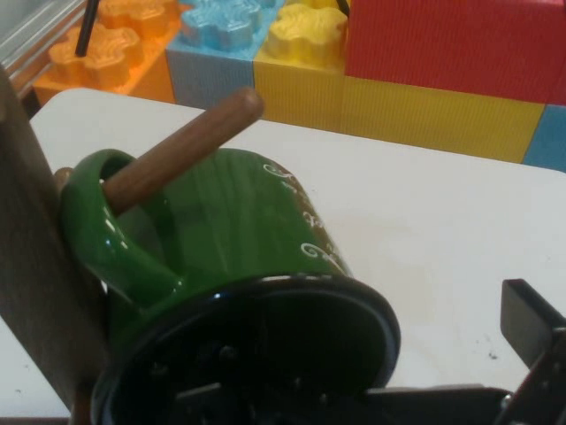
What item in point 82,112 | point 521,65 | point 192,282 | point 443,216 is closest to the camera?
point 192,282

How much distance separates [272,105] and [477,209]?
477mm

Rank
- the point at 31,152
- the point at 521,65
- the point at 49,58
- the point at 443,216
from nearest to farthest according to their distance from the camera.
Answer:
the point at 31,152 < the point at 443,216 < the point at 521,65 < the point at 49,58

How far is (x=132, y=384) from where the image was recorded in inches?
5.59

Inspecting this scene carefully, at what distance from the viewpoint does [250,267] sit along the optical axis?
0.470ft

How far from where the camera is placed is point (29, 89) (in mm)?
824

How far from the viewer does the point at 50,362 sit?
0.168m

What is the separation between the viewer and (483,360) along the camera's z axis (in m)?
0.410

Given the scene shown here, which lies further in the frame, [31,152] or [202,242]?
[202,242]

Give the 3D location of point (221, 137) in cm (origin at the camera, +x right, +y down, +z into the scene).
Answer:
(-1.5, -1.8, 13.1)

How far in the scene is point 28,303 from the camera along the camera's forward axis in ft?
0.470

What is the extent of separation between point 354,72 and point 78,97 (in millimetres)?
405

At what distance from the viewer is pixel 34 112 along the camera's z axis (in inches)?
33.49

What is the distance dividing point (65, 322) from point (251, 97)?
84mm

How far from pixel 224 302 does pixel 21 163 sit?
0.057 meters

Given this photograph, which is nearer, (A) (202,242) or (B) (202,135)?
(B) (202,135)

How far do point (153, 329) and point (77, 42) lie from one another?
0.800 metres

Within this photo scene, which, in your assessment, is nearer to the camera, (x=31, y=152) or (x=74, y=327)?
(x=31, y=152)

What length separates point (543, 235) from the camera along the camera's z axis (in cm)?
49.3

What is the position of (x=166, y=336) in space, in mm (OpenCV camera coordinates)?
(-30, 32, 137)

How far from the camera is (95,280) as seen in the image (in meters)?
0.157

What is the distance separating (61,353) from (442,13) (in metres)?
0.703

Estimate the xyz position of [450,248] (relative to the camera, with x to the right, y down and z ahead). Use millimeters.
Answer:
(150, 33, 483)
